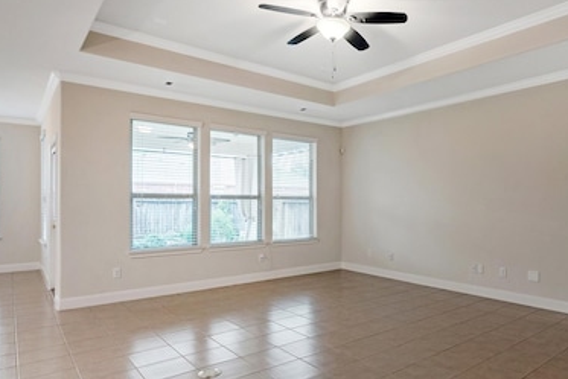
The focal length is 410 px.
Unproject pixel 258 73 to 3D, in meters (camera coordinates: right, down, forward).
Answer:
(-0.28, -1.50, 5.46)

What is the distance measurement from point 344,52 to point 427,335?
3233 mm

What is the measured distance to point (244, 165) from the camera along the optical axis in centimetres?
658

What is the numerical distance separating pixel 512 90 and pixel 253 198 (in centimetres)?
408

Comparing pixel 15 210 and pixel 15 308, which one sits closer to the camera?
pixel 15 308

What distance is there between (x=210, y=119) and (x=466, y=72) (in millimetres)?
3597

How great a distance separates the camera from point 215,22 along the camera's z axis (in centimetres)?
417

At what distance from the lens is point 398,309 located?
4.60 m

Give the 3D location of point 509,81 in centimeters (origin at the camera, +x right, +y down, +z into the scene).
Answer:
(274, -131, 452)

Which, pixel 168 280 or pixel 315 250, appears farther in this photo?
pixel 315 250

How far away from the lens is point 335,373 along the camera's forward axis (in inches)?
118

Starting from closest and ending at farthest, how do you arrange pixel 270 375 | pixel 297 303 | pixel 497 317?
pixel 270 375
pixel 497 317
pixel 297 303

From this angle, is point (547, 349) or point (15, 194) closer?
point (547, 349)

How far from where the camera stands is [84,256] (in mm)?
5338

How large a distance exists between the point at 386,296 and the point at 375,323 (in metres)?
1.20

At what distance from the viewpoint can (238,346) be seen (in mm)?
3700

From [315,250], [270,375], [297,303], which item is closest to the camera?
[270,375]

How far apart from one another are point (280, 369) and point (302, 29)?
10.4ft

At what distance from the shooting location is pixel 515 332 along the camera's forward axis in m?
3.60

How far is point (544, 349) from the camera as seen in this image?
316 centimetres

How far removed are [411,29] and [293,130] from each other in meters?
3.26

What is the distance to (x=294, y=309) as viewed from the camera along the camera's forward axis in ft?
15.7

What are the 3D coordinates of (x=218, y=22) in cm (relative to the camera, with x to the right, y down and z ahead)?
(-59, -163, 416)
